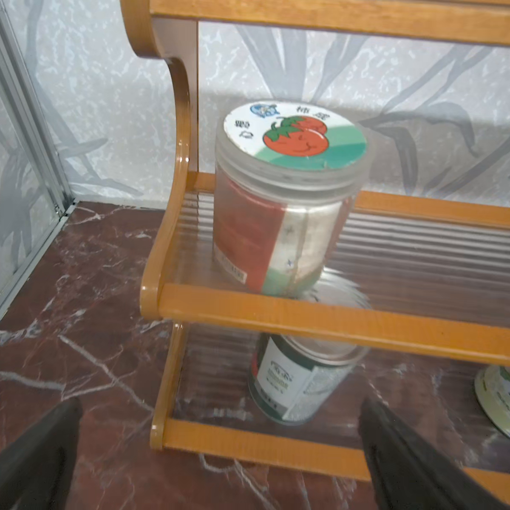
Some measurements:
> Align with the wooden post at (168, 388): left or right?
left
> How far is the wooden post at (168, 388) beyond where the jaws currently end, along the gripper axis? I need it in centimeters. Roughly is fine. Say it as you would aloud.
twelve centimetres
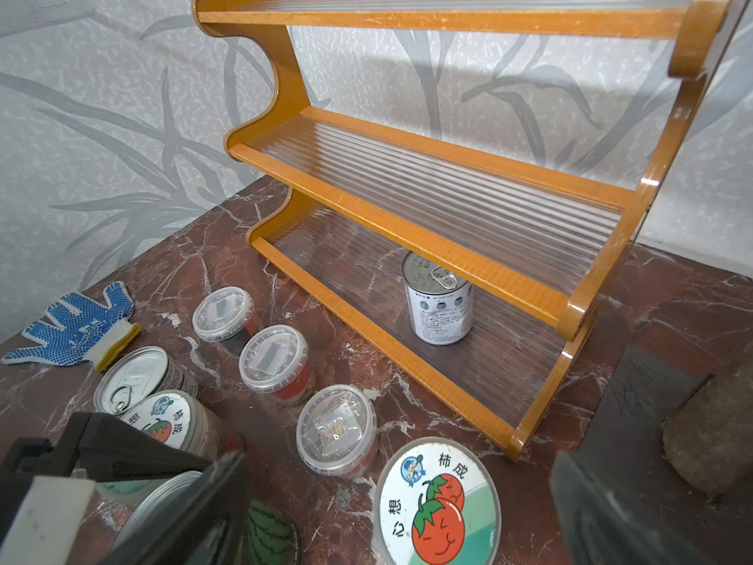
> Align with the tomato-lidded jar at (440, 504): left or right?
right
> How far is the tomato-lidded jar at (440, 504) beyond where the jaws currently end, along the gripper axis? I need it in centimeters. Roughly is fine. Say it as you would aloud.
seven centimetres
